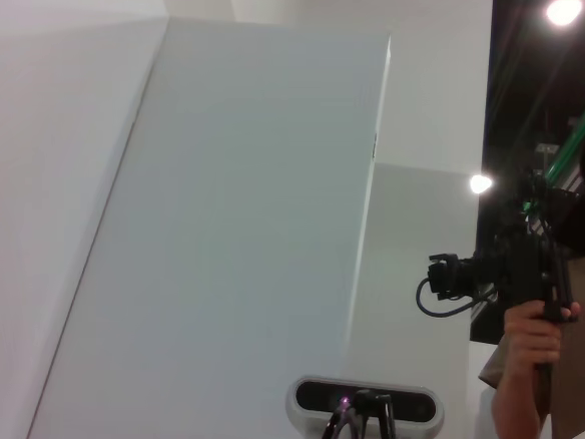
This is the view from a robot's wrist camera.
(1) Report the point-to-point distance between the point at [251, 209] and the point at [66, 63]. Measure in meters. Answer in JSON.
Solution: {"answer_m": 0.325}
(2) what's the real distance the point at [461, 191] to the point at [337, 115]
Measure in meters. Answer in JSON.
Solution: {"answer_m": 1.122}
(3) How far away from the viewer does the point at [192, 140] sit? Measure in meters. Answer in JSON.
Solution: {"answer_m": 0.979}
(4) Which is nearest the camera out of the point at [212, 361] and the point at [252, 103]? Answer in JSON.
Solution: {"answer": "point at [212, 361]"}
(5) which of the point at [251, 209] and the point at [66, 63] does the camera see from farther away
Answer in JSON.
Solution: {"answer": "point at [251, 209]"}
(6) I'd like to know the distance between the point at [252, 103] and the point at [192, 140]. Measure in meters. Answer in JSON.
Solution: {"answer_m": 0.118}
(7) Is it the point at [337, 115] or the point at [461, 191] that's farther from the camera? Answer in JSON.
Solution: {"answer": "point at [461, 191]"}
